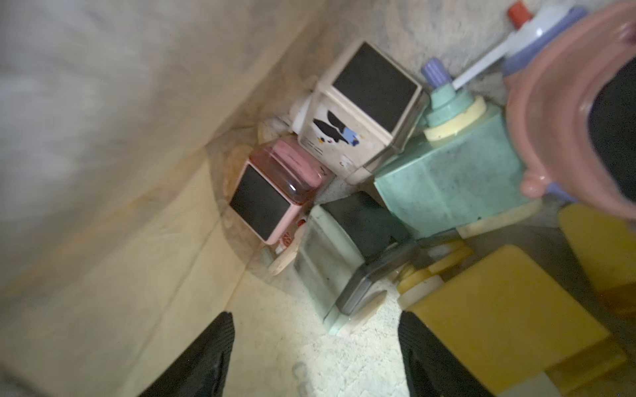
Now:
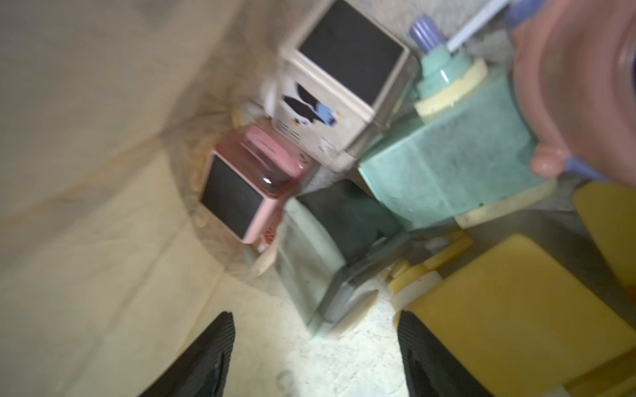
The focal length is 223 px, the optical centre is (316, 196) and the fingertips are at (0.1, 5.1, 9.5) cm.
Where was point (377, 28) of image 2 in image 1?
[397, 69]
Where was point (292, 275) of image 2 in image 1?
[313, 273]
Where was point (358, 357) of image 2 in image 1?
[366, 352]
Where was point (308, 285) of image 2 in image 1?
[329, 281]
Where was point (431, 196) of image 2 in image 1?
[436, 208]
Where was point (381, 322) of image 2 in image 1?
[388, 321]
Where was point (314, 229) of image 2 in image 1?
[337, 232]
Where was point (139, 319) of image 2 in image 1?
[183, 305]
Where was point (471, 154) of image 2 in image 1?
[471, 176]
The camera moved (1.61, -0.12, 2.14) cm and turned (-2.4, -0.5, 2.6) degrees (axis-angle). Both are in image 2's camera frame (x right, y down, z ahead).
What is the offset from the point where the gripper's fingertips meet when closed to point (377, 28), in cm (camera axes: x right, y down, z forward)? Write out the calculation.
Same point in image 1: (397, 69)
Lens distortion: small
With the camera's turn undone = (397, 69) rotated by (2.4, 0.5, -2.6) degrees = (395, 52)
Parallax in y = 52 - 28 = 24 px
Pixels from centre = 52 - 196 = -144 px
Depth = (focal length * move down - pixels from centre * move ahead) / parallax = (223 * (-0.12) - (-144) * 2.14) / 24 = (-26.76 - (-308.16)) / 24 = 281.4 / 24 = 11.7 cm
Right of the camera: about 3.2 cm
Down from the camera: about -8.2 cm
From the fingertips = (right, down, depth) - fingertips = (3.2, -8.2, 11.7) - (0.1, 5.1, 9.5) = (3.1, -13.3, 2.2) cm
Is that point where the fingertips would close? no
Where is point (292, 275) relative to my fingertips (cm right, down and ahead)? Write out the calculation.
Same point in image 1: (313, 273)
Lens distortion: small
With the camera's turn undone = (313, 273) rotated by (2.4, 0.5, -2.6) degrees = (318, 263)
Parallax in x = 318 - 292 = 26 px
Pixels from centre = 318 - 316 = 2 px
Depth = (focal length * move right - pixels from centre * move ahead) / parallax = (223 * 1.61 - 2 * 2.14) / 26 = (359.03 - 4.28) / 26 = 354.75 / 26 = 13.6 cm
Right of the camera: about -1.4 cm
Down from the camera: about 4.5 cm
From the fingertips = (right, down, depth) - fingertips = (-1.4, 4.5, 13.6) - (0.1, 5.1, 9.5) = (-1.5, -0.6, 4.1) cm
Is that point where the fingertips would close? no
